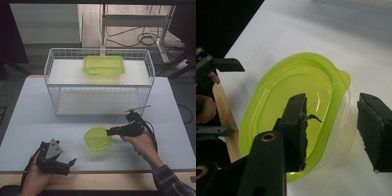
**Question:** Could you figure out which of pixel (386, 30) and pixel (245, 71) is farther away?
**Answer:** pixel (245, 71)

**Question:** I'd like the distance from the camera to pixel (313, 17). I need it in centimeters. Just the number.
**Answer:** 27.5

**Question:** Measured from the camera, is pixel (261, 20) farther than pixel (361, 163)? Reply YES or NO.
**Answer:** YES.

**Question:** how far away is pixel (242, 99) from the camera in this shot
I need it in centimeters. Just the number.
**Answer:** 32.7

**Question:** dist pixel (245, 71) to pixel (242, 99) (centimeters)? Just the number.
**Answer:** 6.5

